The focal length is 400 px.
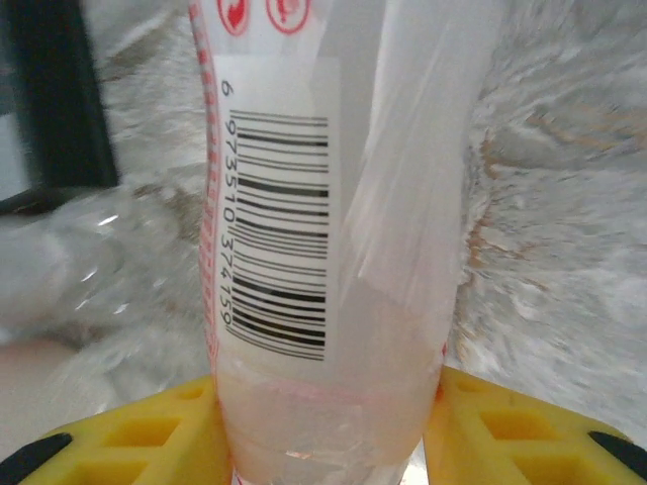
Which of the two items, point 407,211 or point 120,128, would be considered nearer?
point 407,211

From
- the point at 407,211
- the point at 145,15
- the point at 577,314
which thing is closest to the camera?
the point at 407,211

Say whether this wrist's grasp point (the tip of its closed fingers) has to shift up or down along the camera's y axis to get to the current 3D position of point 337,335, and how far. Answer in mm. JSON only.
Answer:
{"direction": "up", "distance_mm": 21}

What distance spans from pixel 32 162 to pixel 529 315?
23.1cm

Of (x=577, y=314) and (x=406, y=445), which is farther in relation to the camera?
(x=577, y=314)

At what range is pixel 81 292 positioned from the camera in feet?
0.68

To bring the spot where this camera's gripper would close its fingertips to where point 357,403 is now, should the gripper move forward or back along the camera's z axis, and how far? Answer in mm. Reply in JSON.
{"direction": "back", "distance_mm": 26}

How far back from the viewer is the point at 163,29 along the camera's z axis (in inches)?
7.75

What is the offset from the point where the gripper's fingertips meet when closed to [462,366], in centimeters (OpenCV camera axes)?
(5.2, 1.2, 5.7)

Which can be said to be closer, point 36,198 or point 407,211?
point 407,211

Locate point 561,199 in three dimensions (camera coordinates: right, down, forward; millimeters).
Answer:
(78, -14, 129)

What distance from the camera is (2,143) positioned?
202 mm

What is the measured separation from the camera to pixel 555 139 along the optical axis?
0.419ft

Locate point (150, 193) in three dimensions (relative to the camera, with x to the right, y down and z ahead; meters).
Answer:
(-0.096, -0.027, 0.215)

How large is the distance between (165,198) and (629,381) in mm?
213

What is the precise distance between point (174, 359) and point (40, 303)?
0.08 meters

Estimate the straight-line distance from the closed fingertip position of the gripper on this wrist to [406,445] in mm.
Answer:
24

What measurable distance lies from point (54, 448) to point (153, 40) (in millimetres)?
201

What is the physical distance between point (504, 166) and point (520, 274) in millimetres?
38

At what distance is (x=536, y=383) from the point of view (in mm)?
139

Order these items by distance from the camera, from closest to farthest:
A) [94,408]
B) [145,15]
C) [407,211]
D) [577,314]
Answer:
[407,211], [577,314], [94,408], [145,15]

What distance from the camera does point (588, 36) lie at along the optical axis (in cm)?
12.1

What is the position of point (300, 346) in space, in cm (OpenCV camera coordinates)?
(-0.4, 1.7, 6.4)

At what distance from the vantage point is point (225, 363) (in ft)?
0.23

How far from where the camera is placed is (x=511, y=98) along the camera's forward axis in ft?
0.43

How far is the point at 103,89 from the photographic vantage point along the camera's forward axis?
0.728ft
